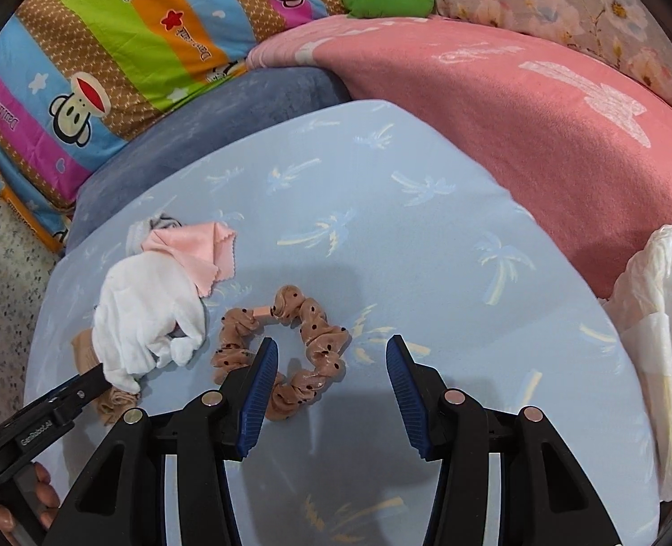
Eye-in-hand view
<question>What's the camera's distance to the point at (473, 331)?</question>
<answer>It's about 13.2 cm away.</answer>
<question>In terms of depth, which comes first from the camera: the point at (474, 407) or the point at (496, 190)?</question>
<answer>That's the point at (474, 407).</answer>
<question>Can you tell me which is farther away, the point at (520, 384) or the point at (113, 233)?</question>
<answer>Farther: the point at (113, 233)</answer>
<question>Is the point at (155, 308) further back in the scene than the point at (158, 439)? Yes or no?</question>
<answer>yes</answer>
<question>From the point at (496, 190), how far is the point at (474, 407)?</question>
<answer>roughly 17.6 cm</answer>
<question>Measure the point at (473, 331) to the point at (113, 233), straight line.</question>
<answer>My estimate is 42.3 cm.</answer>
<question>Compute the norm of the vector from the point at (520, 384) to the point at (158, 439).</question>
<answer>Around 15.5 cm.</answer>
